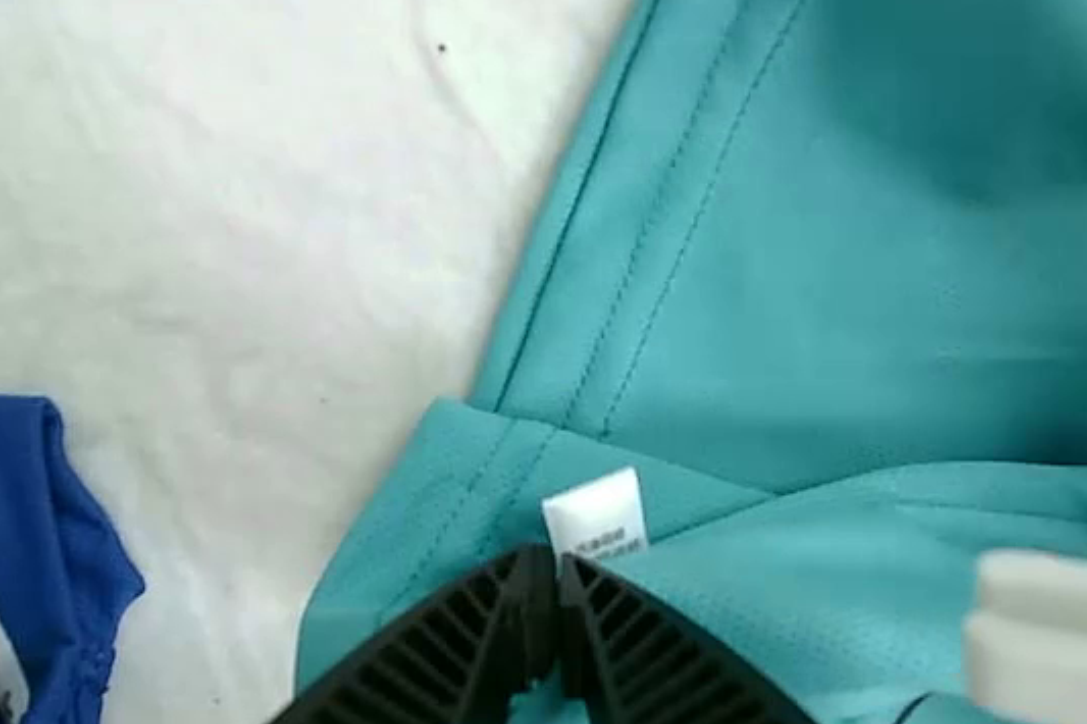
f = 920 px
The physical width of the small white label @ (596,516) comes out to 0.017 m.
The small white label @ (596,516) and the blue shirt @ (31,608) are 0.103 m apart.
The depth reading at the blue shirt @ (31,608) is 0.166 m.
